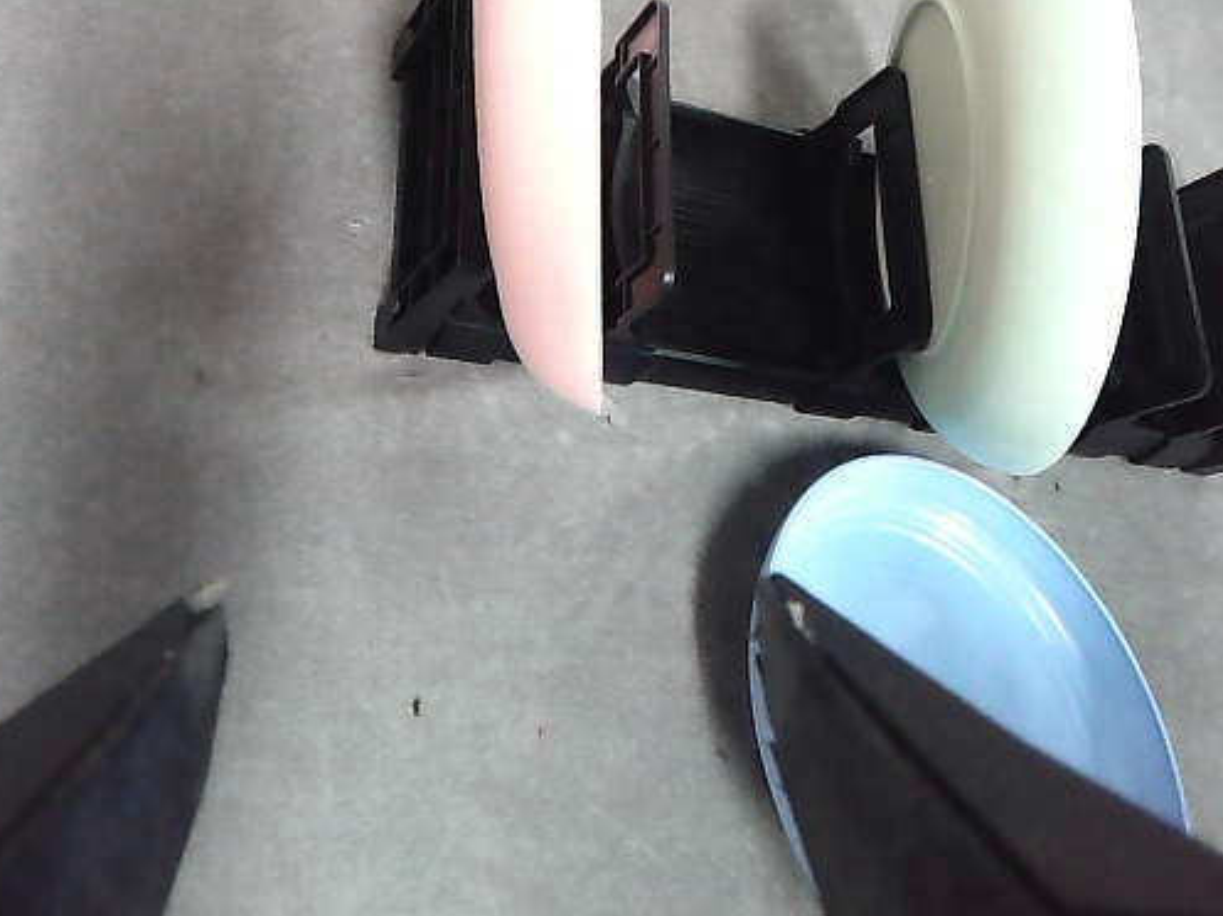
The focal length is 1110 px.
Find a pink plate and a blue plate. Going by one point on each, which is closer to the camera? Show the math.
Pink plate: pixel (537, 77), depth ≈ 23.8 cm
Blue plate: pixel (968, 616), depth ≈ 43.9 cm
Depths: 23.8 < 43.9
Closer to the camera: pink plate
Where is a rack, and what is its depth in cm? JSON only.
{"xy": [746, 247], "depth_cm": 44.5}
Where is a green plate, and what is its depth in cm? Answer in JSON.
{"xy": [1017, 151], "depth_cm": 30.1}
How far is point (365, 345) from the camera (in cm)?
38.3
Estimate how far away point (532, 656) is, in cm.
37.2
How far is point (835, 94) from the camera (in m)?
0.508
